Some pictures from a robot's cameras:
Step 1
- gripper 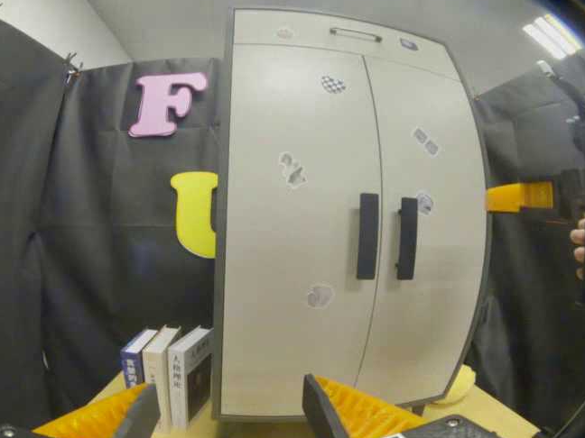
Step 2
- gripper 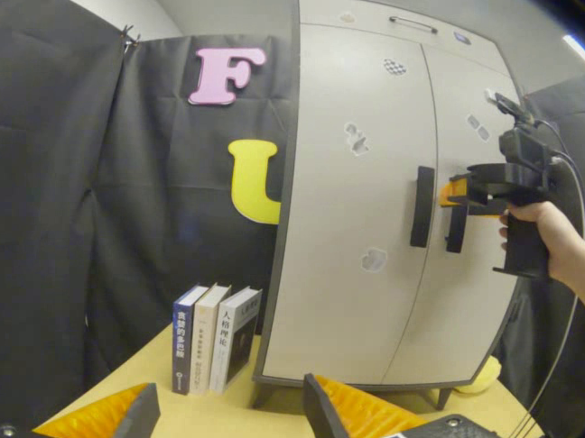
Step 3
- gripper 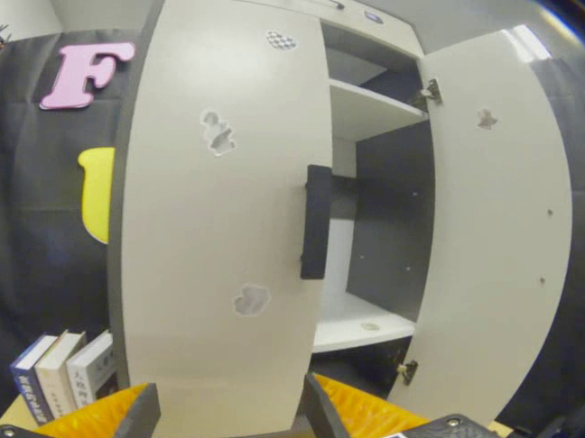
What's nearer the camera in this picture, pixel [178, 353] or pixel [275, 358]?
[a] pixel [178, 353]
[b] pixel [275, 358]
a
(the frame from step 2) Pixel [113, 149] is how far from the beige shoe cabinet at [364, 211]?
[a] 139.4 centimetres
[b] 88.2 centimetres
b
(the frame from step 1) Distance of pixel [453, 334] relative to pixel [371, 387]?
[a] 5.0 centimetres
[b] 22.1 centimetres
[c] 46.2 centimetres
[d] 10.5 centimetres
b
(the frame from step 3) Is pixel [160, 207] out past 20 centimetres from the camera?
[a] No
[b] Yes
b
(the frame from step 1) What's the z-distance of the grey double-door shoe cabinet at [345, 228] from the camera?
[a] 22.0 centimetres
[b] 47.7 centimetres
b
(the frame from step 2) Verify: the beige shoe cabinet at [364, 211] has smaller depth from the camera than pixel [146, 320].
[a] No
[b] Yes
b
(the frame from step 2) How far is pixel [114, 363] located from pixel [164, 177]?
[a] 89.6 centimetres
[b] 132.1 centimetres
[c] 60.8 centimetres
a
